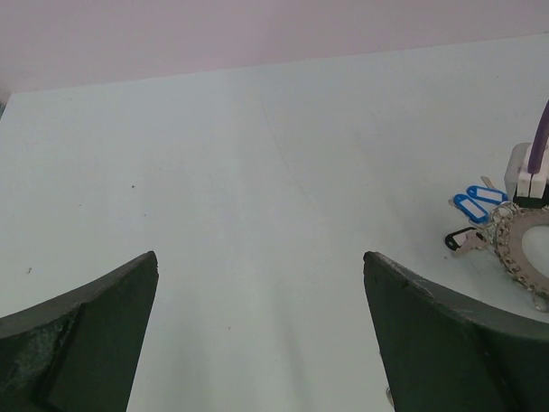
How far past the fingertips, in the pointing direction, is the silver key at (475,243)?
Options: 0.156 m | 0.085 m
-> 0.156 m
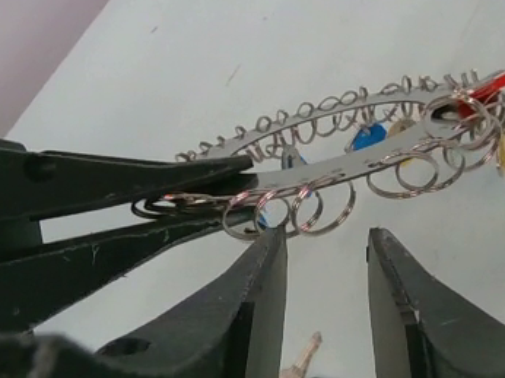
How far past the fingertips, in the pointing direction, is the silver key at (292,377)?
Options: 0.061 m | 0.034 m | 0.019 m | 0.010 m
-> 0.061 m
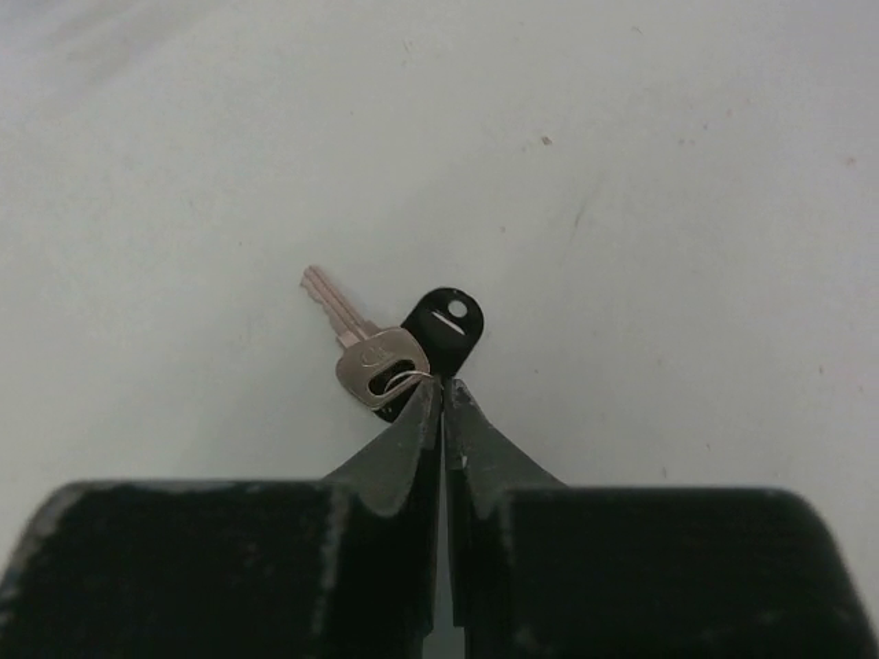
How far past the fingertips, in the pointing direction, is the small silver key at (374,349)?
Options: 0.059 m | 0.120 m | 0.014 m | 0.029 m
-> 0.014 m
